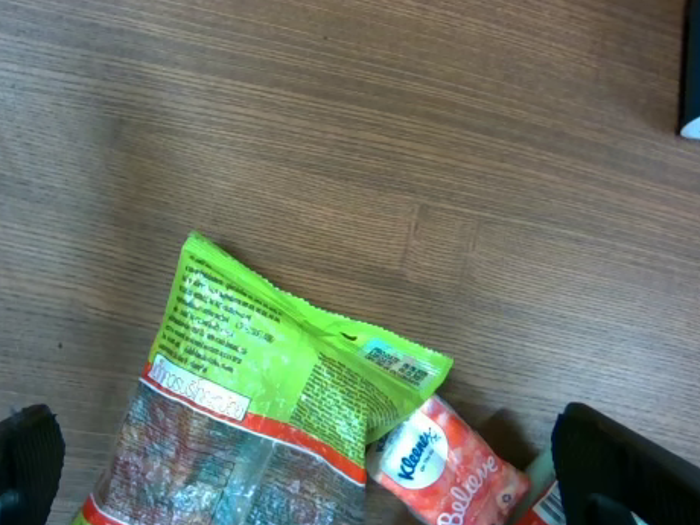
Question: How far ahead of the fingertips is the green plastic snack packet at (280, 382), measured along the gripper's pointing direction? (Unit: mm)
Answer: Around 104 millimeters

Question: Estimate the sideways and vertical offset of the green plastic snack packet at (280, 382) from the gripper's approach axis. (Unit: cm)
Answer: 1.3 centimeters left, then 7.6 centimeters down

